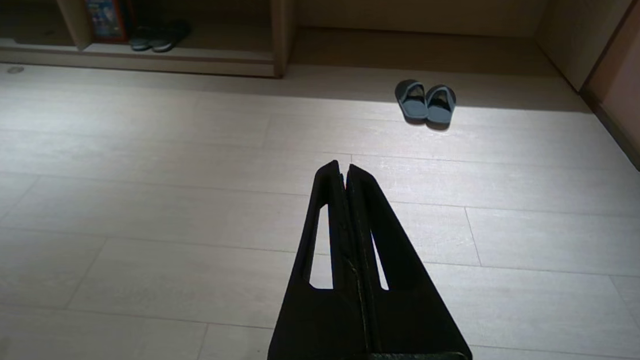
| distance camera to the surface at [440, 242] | 0.929 meters |
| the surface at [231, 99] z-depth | 1.381 meters |
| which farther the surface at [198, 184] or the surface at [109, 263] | the surface at [198, 184] |
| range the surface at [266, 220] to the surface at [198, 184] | 0.244 meters |
